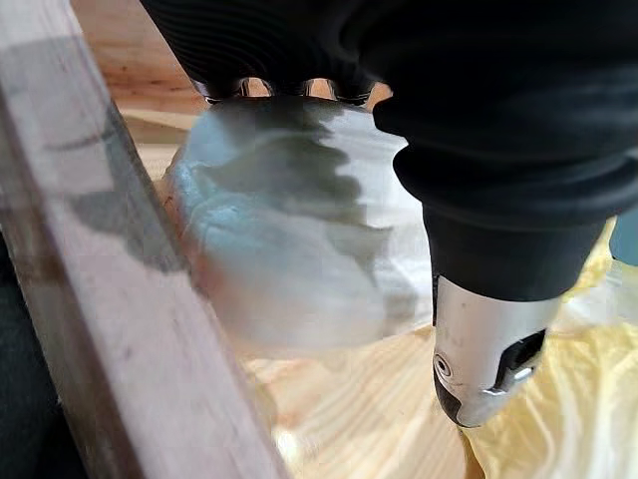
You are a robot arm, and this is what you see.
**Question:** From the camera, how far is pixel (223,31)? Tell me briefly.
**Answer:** From where the picture was taken, pixel (223,31) is about 3in away.

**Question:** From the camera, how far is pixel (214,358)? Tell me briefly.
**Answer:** From where the picture was taken, pixel (214,358) is about 3in away.

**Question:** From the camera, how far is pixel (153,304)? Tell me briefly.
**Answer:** From where the picture was taken, pixel (153,304) is about 3in away.

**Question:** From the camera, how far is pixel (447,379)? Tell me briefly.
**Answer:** From where the picture was taken, pixel (447,379) is about 4in away.

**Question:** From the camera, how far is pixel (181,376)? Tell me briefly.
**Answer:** From where the picture was taken, pixel (181,376) is about 3in away.

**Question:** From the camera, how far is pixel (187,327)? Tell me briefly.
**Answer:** From where the picture was taken, pixel (187,327) is about 3in away.

